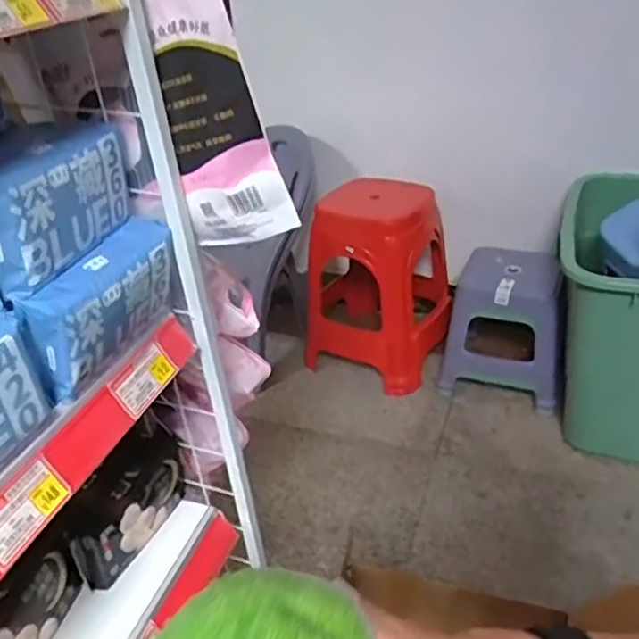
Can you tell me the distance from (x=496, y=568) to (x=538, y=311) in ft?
1.842

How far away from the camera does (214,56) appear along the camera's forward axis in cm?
49.6

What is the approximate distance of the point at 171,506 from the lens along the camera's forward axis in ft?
2.449

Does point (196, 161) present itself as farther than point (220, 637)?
Yes

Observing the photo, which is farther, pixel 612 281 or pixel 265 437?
pixel 265 437

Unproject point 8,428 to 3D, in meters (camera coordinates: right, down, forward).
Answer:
(-0.215, 0.075, 0.444)

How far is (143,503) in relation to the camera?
69.9 cm

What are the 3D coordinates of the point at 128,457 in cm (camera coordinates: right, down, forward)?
(-21.2, 15.3, 71.4)

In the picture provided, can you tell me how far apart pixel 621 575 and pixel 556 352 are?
1.543 feet

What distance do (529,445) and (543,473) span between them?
83 mm

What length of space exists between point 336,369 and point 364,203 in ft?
1.523

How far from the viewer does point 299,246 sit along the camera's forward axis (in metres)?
1.833

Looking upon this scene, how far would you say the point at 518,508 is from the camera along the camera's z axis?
131.6cm

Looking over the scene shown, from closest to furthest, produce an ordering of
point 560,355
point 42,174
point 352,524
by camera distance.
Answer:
1. point 42,174
2. point 352,524
3. point 560,355

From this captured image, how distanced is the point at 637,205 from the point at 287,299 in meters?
1.018

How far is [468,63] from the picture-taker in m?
1.104

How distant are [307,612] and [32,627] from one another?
0.419 metres

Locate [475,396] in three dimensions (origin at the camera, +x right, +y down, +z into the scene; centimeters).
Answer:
(38.7, 19.2, 159.9)

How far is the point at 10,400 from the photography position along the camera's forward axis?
0.441 m

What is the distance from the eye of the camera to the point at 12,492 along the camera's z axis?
0.440 meters

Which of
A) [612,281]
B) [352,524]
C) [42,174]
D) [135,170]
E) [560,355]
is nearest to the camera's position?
[42,174]

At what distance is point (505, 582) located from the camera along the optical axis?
118.1cm

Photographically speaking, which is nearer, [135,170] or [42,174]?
[42,174]
